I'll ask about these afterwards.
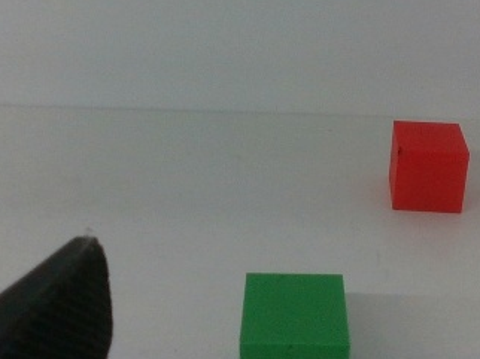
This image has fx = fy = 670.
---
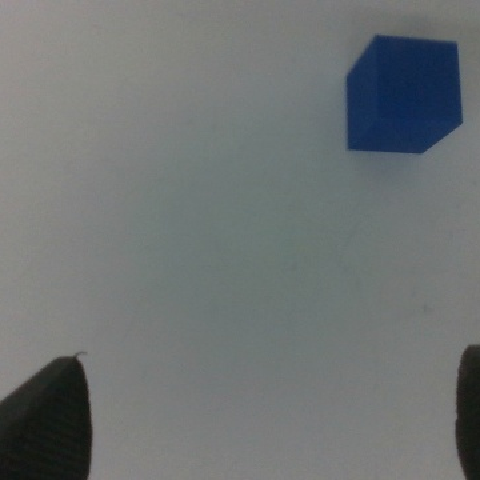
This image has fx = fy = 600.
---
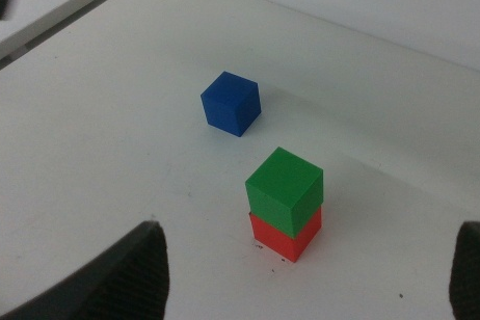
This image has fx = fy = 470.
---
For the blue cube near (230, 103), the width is 7.4cm.
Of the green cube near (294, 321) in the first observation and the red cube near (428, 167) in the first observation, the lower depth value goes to the green cube.
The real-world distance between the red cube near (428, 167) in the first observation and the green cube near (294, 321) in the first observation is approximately 20.3cm.
